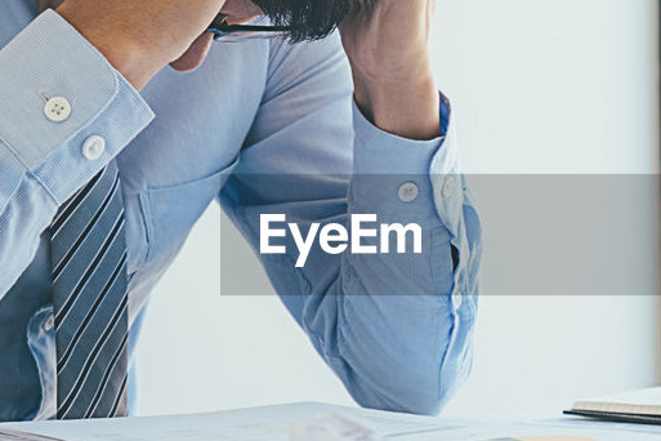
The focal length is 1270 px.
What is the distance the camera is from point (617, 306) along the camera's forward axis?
7.93ft

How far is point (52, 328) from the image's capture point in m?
1.11

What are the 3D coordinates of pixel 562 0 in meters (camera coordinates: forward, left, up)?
(2.36, -0.44, 0.41)

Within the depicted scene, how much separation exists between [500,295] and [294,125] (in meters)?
0.94

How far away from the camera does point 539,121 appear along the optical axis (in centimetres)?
232

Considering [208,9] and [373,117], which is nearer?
[208,9]

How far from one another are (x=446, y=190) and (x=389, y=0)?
201 millimetres

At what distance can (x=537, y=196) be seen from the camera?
232cm

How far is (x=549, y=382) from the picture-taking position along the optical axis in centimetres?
233

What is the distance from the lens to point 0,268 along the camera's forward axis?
0.89 metres

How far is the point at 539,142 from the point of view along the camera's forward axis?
2.32 meters

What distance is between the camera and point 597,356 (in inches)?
94.2

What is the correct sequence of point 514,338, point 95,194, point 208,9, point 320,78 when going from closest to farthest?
point 208,9 < point 95,194 < point 320,78 < point 514,338

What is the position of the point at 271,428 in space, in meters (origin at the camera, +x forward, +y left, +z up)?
(0.83, 0.04, -0.13)

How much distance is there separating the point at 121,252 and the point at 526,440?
47 centimetres

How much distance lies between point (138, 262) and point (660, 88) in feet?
4.86

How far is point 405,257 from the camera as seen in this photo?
1.28 meters

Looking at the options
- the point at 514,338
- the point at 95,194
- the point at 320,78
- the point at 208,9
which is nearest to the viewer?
the point at 208,9

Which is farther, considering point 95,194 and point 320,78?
point 320,78

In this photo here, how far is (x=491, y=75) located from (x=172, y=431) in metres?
1.54

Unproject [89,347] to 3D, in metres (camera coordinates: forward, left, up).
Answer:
(1.09, 0.20, -0.11)

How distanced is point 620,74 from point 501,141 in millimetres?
342

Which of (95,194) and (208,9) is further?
(95,194)
